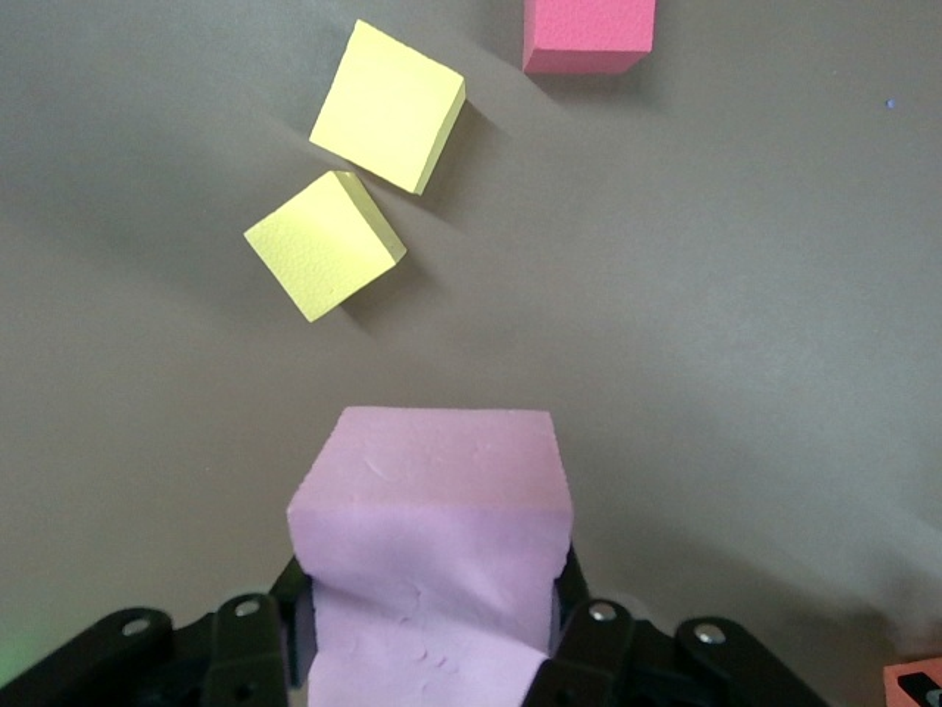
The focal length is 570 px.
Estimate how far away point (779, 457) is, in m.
0.41
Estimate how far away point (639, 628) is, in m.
0.12
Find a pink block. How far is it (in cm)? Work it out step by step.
Position in the image: (430, 516)
Edges: (298, 557), (564, 557)
Span in the image = 564 − 298 = 266 px
Real span ≈ 5.9 cm
Distance = focal length × real span / span in the image = 570 × 5.9 / 266 = 12.6 cm
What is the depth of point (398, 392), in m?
0.40
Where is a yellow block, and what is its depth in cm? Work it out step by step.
Position in the image: (393, 102)
Edges: (362, 167), (415, 52)
Span in the image = √((415 − 362)² + (167 − 52)²) = 127 px
Real span ≈ 6.3 cm
Distance = focal length × real span / span in the image = 570 × 6.3 / 127 = 28.3 cm
